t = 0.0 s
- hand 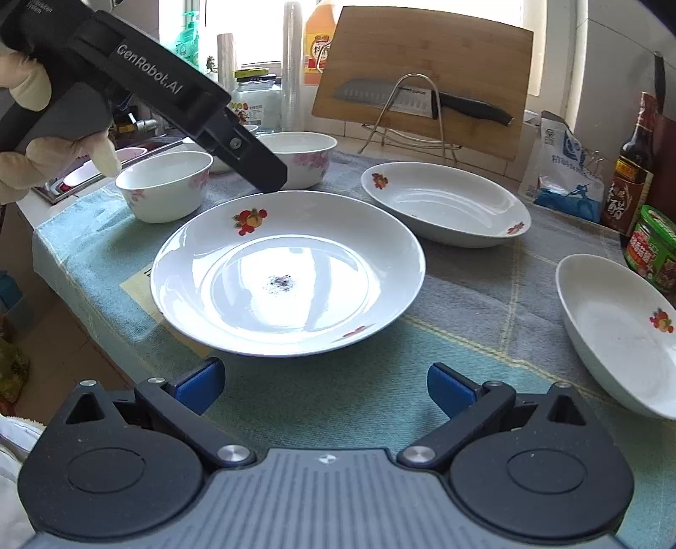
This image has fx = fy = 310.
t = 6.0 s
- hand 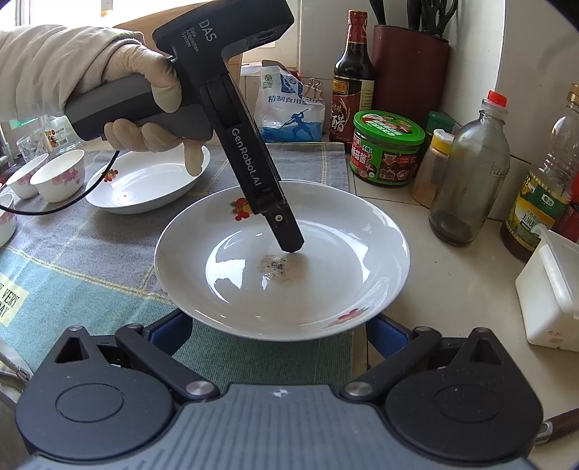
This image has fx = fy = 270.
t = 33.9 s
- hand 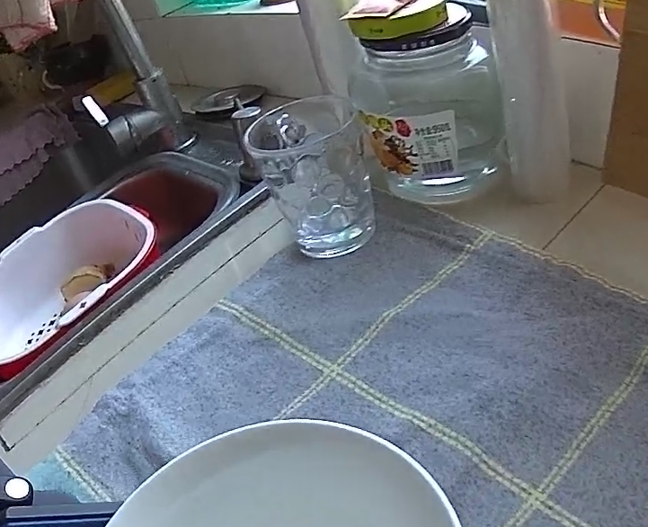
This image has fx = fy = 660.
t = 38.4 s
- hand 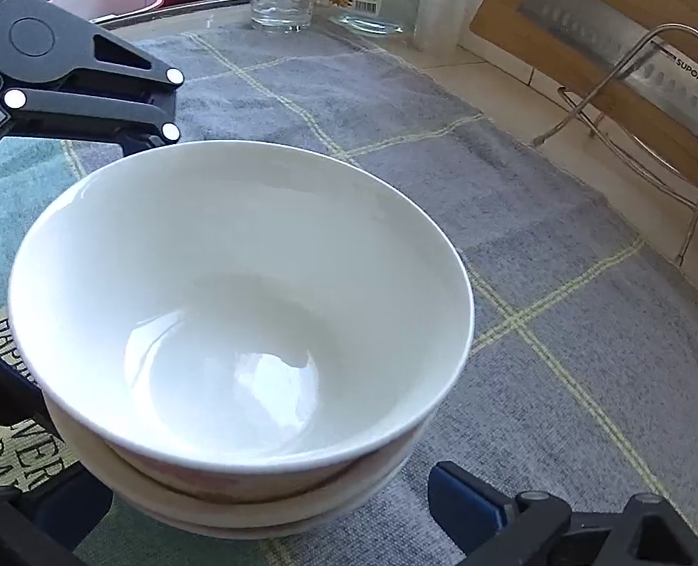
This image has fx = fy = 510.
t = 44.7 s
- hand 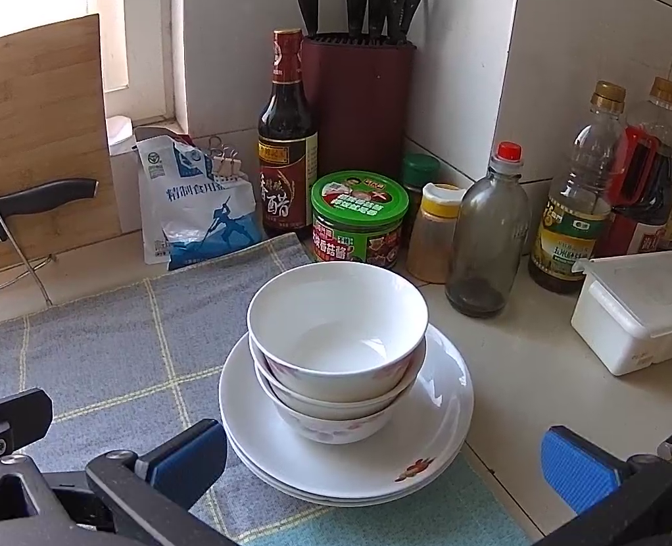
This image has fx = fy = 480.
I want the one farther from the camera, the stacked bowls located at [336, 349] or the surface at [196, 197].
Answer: the surface at [196, 197]
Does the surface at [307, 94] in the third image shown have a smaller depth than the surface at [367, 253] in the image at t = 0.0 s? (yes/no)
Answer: no
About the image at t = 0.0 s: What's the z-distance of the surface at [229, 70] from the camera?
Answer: 55.6 cm
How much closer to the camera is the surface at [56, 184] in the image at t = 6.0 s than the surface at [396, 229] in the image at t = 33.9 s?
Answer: 20.2 cm
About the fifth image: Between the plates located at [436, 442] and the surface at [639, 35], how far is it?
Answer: 50.5 cm
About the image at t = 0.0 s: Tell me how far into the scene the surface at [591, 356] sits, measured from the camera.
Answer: 13.3 cm
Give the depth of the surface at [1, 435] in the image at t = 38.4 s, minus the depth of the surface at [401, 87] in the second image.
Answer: -16.6 cm
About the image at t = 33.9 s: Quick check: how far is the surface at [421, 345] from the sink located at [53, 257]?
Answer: 45.3 cm
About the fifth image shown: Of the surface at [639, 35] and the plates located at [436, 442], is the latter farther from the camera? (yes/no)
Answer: no
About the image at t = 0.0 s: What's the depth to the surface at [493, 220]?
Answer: 30.0 cm
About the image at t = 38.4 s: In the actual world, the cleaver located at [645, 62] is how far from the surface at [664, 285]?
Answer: 16.0 cm
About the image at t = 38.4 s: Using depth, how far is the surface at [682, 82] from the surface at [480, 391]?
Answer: 27.2 cm
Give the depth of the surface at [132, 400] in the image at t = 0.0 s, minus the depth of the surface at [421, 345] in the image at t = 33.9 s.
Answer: -32.2 cm
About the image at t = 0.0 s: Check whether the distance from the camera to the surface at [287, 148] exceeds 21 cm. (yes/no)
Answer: yes
